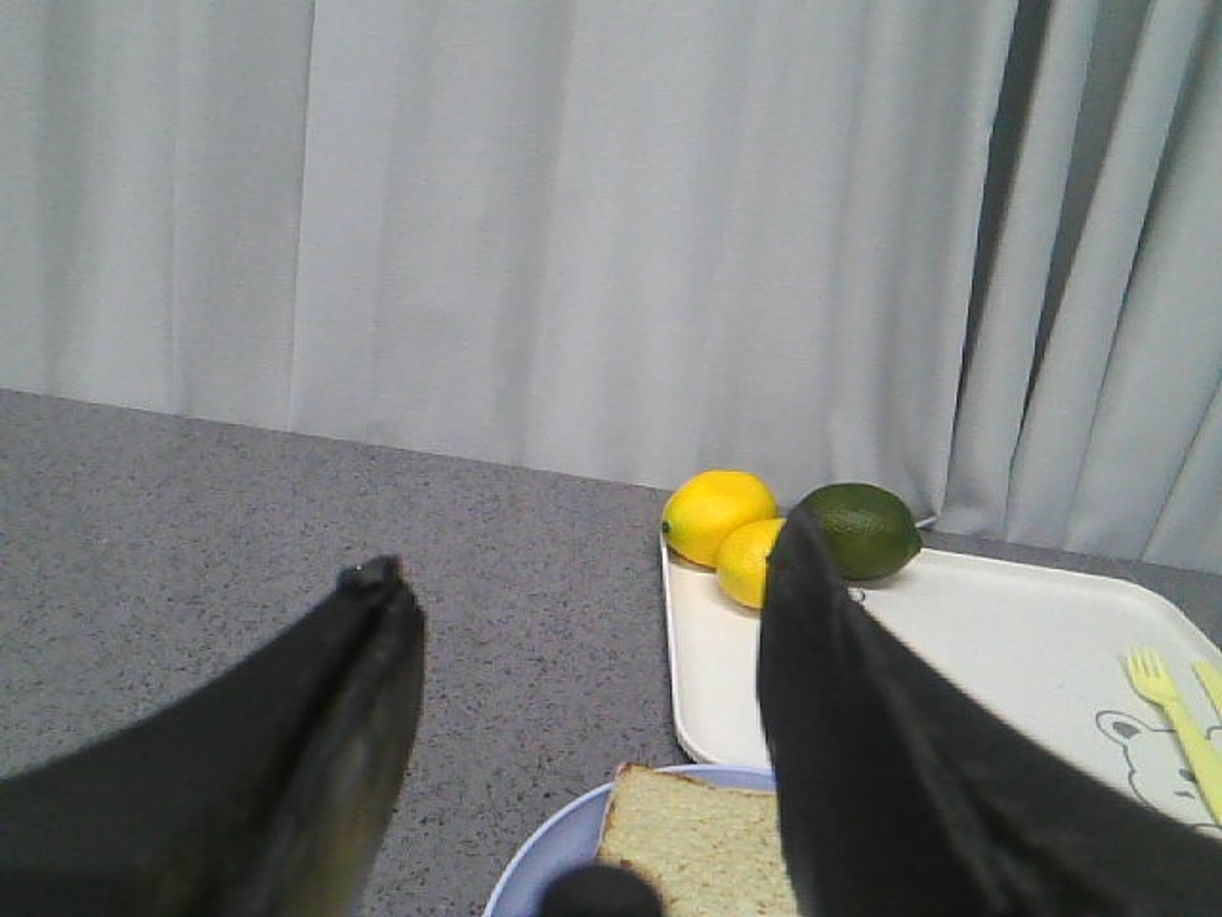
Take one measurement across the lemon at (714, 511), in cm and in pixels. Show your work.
Physical span ≈ 7.6 cm
Edge pixels: (671, 545), (757, 478)
Span in the image = sqrt((757 - 671)^2 + (545 - 478)^2) = 109 px
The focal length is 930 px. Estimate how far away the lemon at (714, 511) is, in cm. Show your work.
Distance from the camera = focal length * physical span / span in the image = 930 * 7.6 / 109 = 64.8 cm
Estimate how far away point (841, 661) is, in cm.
9.7
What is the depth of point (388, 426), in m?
0.75
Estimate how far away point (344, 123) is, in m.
0.67
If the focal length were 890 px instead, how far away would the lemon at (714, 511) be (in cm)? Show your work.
Distance from the camera = focal length * physical span / span in the image = 890 * 7.6 / 109 = 62.1 cm
